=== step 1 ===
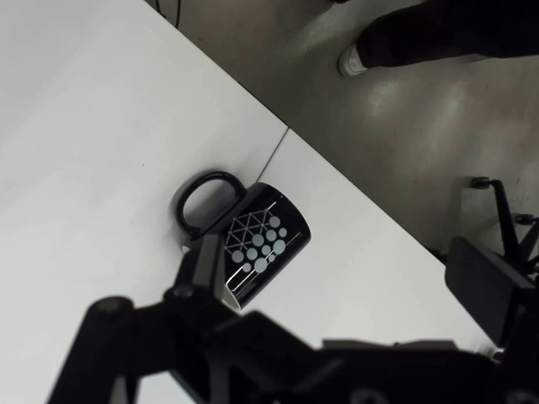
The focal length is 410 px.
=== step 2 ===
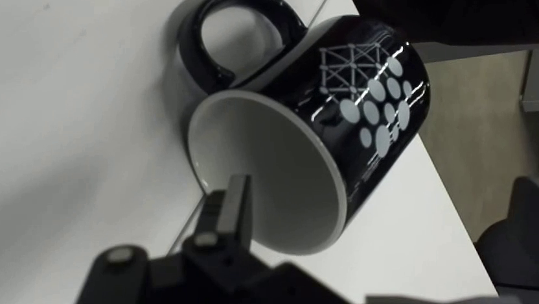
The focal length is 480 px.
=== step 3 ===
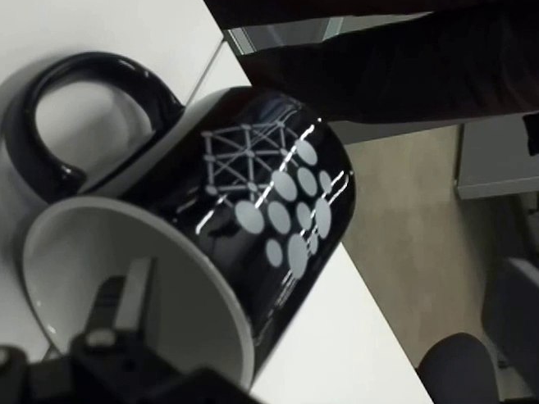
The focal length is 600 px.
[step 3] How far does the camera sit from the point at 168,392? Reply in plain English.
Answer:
94 mm or so.
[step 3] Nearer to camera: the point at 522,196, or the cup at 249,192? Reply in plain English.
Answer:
It looks like the cup at 249,192 is nearer.
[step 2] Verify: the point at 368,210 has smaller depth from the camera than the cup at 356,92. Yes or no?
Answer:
no
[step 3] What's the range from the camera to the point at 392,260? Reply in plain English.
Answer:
2893 mm, roughly.
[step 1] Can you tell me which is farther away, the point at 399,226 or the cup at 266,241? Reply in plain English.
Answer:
The point at 399,226 is more distant.
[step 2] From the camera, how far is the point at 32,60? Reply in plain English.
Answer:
It's 180 mm away.
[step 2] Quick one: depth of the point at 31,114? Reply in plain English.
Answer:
The camera is 180 mm from the point at 31,114.
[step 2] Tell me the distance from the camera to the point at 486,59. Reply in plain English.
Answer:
The camera is 3139 mm from the point at 486,59.
